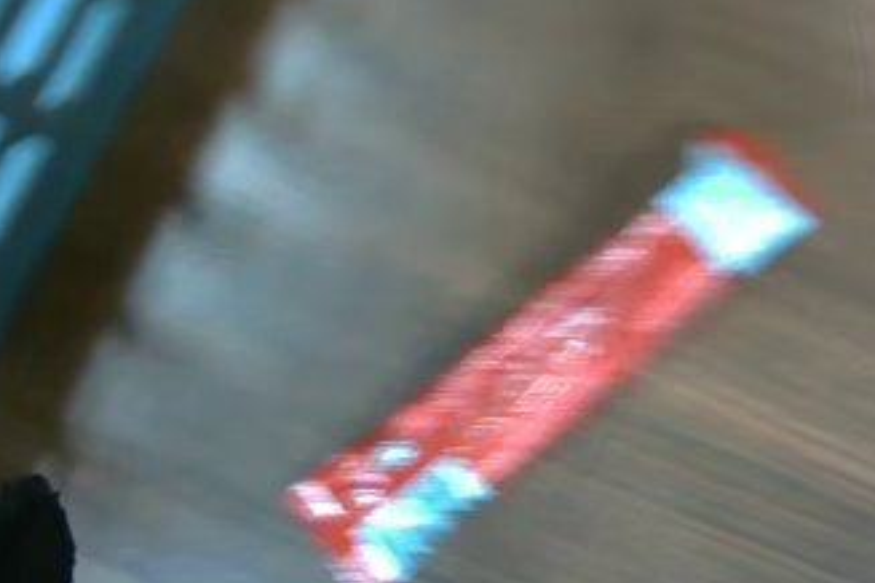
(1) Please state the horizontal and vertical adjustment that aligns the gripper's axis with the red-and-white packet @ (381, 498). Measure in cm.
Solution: 3.1 cm left, 8.9 cm down.
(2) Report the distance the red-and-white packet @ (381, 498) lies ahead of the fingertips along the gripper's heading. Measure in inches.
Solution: 3.8 in.
